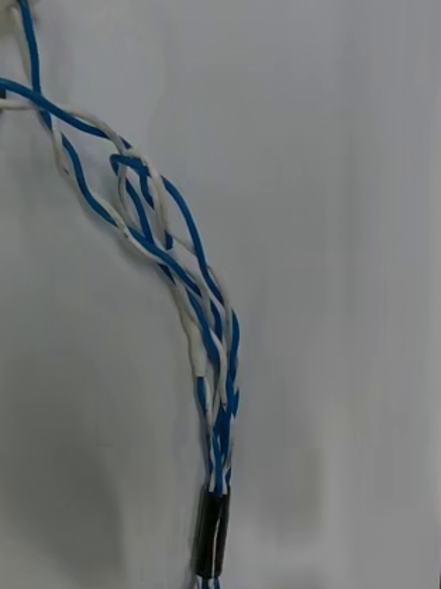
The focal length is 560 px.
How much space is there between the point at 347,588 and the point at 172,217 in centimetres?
9.0

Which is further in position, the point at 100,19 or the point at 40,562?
the point at 40,562

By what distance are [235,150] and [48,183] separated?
30 millimetres

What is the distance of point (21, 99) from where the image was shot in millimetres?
86

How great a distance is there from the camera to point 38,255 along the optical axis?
0.092 metres

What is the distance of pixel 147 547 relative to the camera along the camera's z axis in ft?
0.353

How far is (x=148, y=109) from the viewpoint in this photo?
89 mm

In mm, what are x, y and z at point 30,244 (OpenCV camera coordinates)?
(-30, -8, 91)

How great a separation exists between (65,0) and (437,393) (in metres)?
0.093

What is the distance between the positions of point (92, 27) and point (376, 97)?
45 millimetres

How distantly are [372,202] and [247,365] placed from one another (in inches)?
1.43

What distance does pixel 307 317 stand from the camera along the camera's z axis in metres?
0.101

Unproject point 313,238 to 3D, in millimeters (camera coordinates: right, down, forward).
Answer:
(16, -9, 98)

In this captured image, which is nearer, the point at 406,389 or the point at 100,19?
the point at 100,19

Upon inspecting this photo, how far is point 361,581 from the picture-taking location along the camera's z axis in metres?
0.118

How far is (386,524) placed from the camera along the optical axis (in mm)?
115

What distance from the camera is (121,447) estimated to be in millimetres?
102

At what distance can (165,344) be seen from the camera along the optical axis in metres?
0.098

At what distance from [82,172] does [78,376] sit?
0.112 feet

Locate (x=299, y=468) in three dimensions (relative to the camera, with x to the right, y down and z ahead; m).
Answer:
(0.016, 0.035, 0.108)

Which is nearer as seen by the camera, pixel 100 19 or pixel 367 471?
pixel 100 19
